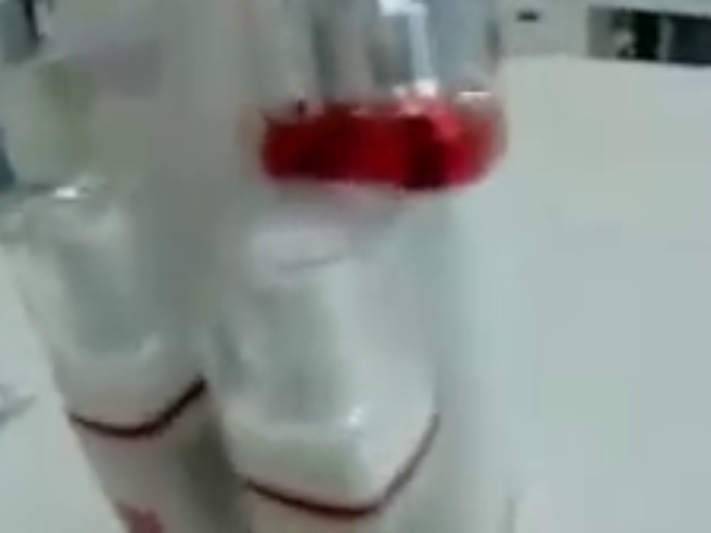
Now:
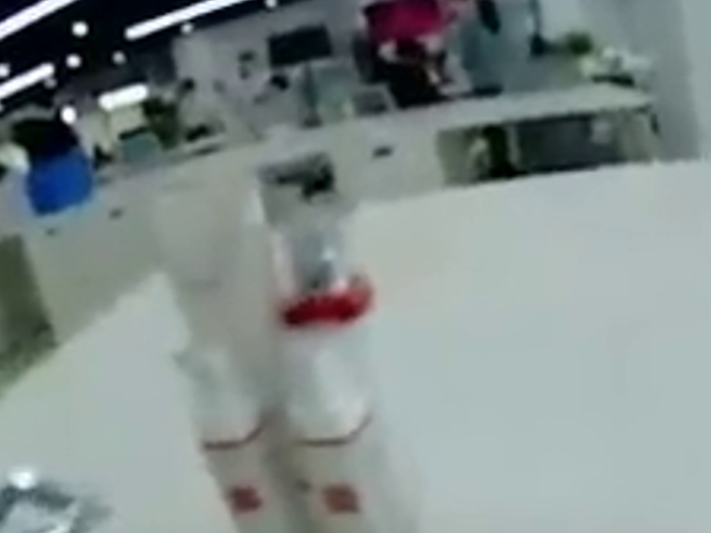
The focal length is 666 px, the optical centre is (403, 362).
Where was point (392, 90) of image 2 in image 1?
out of view
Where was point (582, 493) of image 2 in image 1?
out of view
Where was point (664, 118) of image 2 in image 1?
out of view
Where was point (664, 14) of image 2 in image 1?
out of view
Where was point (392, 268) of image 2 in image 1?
[523, 132]
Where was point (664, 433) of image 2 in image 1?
out of view
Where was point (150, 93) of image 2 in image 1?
out of view
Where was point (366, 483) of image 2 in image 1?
out of view
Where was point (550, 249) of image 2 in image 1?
out of view
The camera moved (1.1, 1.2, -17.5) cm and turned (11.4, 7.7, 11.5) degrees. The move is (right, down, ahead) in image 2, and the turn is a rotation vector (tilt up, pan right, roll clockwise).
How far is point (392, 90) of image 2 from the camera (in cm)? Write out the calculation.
In image 1: out of view, so can't triangulate
Depth ~ 412.2 cm
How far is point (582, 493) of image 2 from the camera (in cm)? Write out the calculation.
In image 1: out of view, so can't triangulate
Depth ~ 32.7 cm
